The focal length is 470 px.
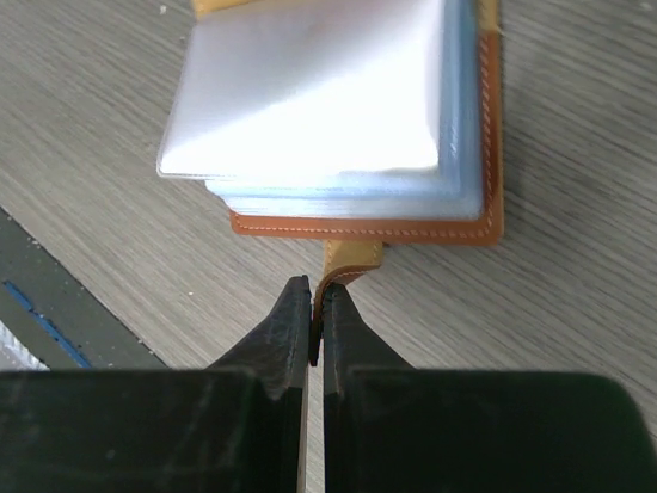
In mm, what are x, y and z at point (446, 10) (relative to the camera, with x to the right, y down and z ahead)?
(27, -55, 107)

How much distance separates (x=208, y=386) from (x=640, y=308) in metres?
0.130

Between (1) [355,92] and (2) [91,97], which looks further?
(2) [91,97]

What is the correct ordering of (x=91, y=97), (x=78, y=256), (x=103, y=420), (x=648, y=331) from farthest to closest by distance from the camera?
(x=78, y=256)
(x=91, y=97)
(x=648, y=331)
(x=103, y=420)

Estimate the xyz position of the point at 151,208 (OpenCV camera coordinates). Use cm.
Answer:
(-8.5, -1.8, 22.2)

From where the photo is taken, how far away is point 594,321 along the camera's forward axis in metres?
0.133

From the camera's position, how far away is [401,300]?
0.540 feet

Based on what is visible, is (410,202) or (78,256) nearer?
(410,202)

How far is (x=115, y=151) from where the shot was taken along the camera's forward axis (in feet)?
0.729

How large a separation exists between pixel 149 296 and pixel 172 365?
0.041m

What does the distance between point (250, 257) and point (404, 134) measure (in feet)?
0.361

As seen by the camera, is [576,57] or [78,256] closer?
[576,57]

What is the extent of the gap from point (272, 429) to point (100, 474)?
0.84 inches

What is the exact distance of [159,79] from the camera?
0.191 m

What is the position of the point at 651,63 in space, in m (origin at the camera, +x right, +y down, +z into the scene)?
(0.075, -0.042, 0.107)

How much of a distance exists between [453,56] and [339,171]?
37 millimetres

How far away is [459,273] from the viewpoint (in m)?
0.150

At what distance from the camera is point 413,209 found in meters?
0.128

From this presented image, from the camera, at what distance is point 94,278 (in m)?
0.270

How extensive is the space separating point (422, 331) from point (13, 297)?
31.0 cm

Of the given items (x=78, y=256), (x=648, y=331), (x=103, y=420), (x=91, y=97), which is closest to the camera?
(x=103, y=420)

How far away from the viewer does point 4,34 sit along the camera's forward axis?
0.787 feet

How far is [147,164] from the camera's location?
0.212 metres
